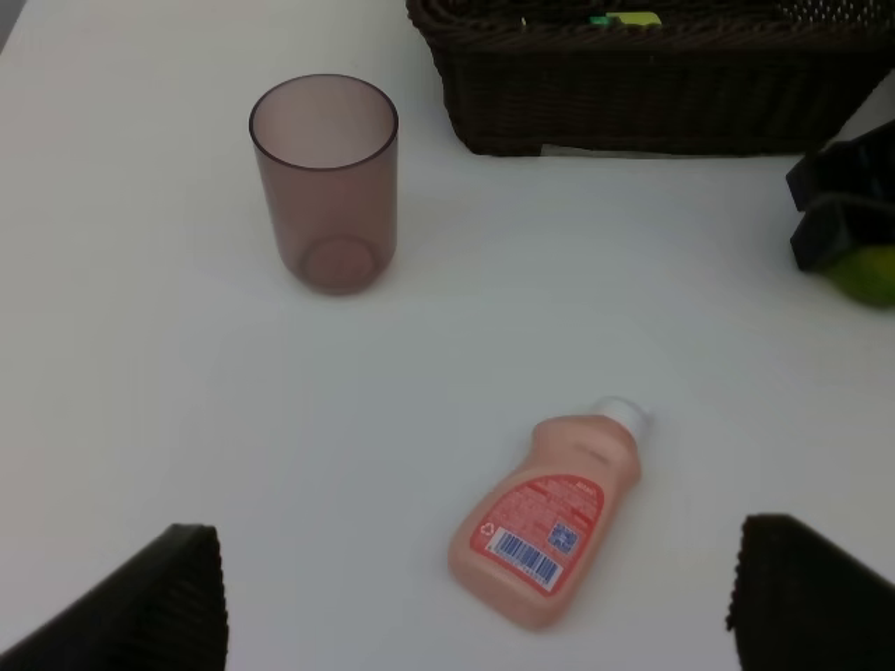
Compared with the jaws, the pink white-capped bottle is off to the right.
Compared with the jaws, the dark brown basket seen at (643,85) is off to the right.
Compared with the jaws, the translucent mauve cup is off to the left.
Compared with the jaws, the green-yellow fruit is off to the right.
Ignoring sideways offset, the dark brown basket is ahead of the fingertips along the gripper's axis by 393 mm.
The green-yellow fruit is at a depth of 448 mm.
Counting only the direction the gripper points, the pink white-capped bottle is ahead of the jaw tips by 202 mm.
